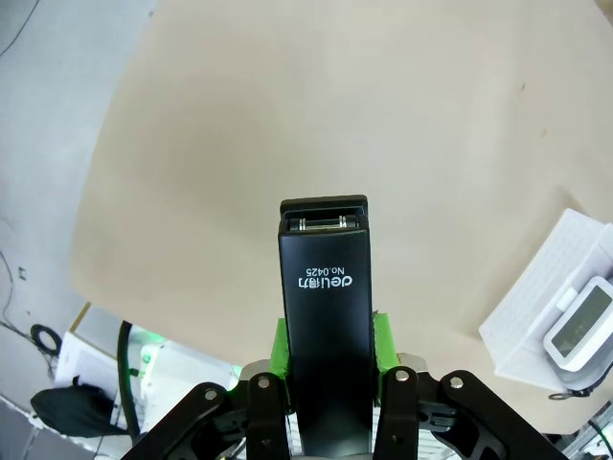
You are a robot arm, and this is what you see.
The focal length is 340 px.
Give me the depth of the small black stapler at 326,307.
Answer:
Approximately 10.8 centimetres
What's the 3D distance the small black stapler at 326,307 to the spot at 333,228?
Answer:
Approximately 2.5 centimetres
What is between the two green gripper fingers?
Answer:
A black stapler is between the green fingers.
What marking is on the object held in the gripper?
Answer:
It has white lettering that reads "deli" with Chinese characters and "No.0425", appearing upside down.
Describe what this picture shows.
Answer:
A robot gripper with green fingers holds a black stapler above a pale tan tabletop, with a white device with a small screen off to the right.
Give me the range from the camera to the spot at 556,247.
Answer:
Approximately 33.3 centimetres
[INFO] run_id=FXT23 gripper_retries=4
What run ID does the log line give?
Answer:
The run ID is FXT23.
